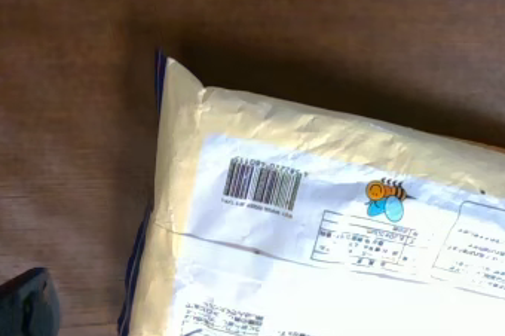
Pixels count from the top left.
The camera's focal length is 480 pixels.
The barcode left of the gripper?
yes
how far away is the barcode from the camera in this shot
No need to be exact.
166 mm
